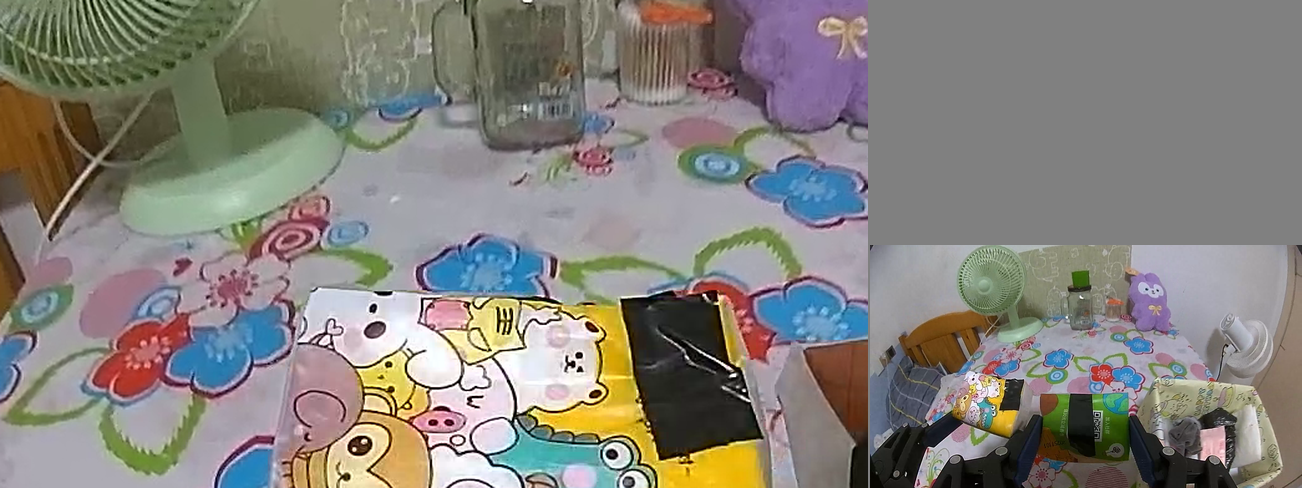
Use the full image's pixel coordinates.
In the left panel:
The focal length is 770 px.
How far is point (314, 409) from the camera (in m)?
0.11
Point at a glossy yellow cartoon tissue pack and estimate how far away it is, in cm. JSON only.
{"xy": [518, 445], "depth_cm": 11.0}
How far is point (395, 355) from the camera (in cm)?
11.8
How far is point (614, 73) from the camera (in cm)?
61.1
